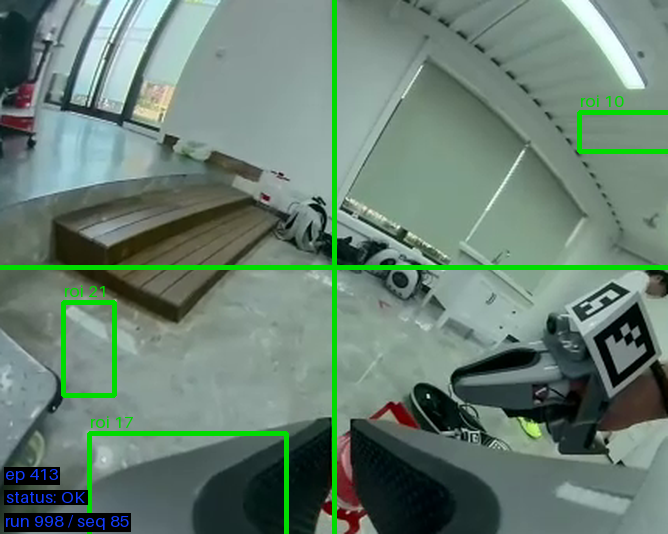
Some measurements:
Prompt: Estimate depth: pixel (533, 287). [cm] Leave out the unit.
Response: 327.7

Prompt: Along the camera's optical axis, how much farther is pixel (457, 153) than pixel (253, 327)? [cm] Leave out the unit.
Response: 166.1

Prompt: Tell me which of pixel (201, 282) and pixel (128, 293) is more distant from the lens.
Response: pixel (201, 282)

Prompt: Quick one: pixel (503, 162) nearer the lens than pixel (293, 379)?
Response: no

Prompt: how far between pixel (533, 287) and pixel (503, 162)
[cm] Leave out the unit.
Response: 217.0

